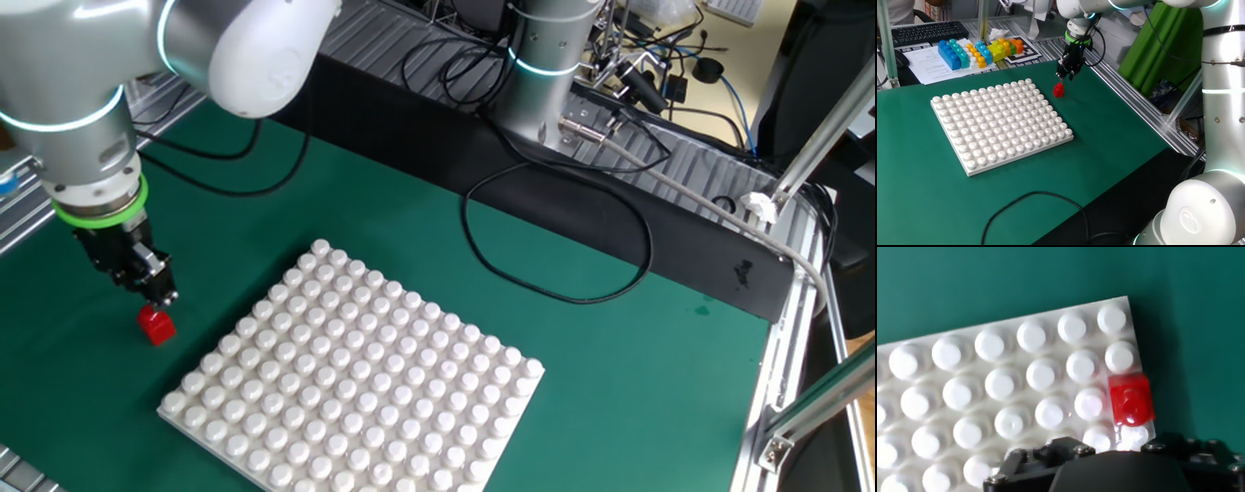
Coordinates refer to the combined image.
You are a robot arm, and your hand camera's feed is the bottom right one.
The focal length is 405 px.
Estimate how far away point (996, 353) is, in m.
0.326
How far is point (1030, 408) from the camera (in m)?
0.341
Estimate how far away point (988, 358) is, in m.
0.327
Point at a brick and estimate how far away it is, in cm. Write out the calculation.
Location: (1131, 400)
Endpoints: (1112, 403), (1151, 396)
Apparent span = sqrt((1151 - 1112)^2 + (403 - 396)^2) = 40 px
True span: about 3.1 cm
Distance from the camera = focal length * true span / apparent span = 405 * 3.1 / 40 = 31.4 cm
